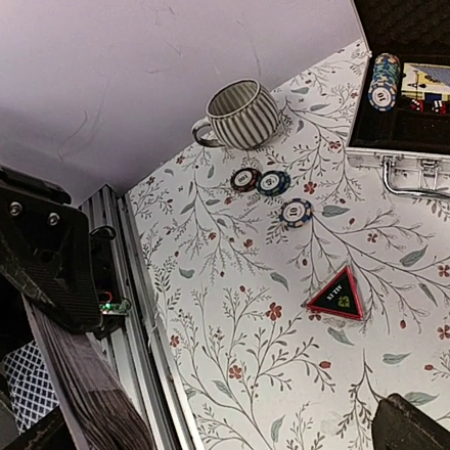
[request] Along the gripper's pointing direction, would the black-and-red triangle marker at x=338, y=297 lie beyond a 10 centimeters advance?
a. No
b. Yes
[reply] b
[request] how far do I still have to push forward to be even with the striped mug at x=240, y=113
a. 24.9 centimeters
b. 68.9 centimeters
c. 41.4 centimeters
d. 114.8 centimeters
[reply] c
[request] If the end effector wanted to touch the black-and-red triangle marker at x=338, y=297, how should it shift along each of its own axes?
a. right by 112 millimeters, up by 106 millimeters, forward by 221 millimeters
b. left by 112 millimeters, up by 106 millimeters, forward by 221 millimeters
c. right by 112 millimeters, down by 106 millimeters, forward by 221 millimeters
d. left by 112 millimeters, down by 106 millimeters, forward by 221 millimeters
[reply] c
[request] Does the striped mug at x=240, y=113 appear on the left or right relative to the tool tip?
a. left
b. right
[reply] b
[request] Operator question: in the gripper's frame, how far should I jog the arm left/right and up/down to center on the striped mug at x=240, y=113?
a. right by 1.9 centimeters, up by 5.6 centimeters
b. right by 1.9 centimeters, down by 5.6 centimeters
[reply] a
